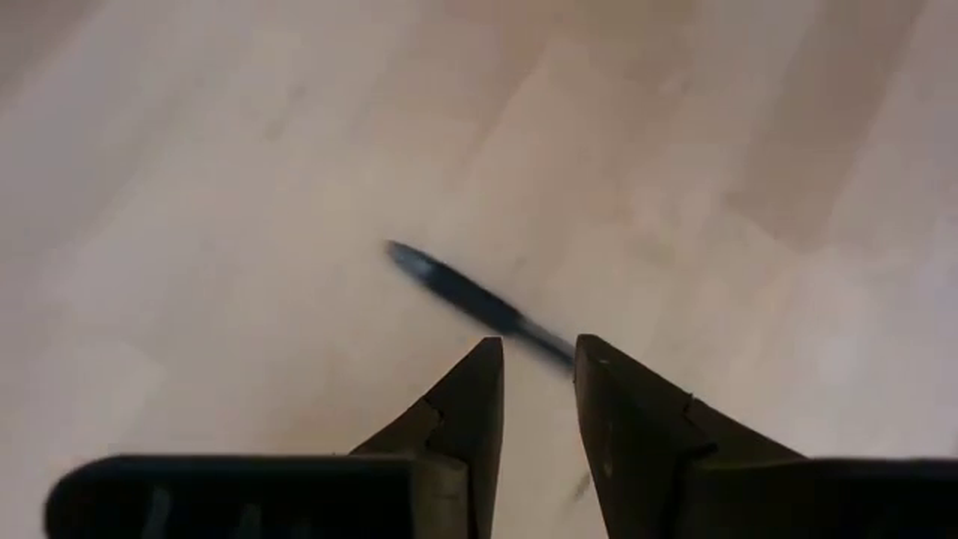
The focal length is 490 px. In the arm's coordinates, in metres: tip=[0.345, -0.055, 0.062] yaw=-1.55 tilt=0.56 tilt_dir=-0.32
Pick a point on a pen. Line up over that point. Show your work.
Pen: at (476, 304)
Going straight down, the gripper lands at: (473, 360)
Error right in the picture ≈ 0.000 m
Error up in the picture ≈ 0.020 m
Picture right, in the arm's axes = (cos(yaw), sin(yaw)) = (cos(-1.55), sin(-1.55)) = (0.021, -1.000)
Picture up, in the arm's axes = (-sin(yaw), cos(yaw)) = (1.000, 0.021)
Move = error right × picture right + error up × picture up = 0.000 × (0.021, -1.000) + 0.020 × (1.000, 0.021) = (0.020, 0.000) m
Target = tip + move = (0.345, -0.055) + (0.020, 0.000) = (0.365, -0.055) m
Length of the move = √(0.020² + 0.000²) = 0.02000 m
Lined up before moving (within 0.02 m)? 0.02000 ≥ 0.02, so no
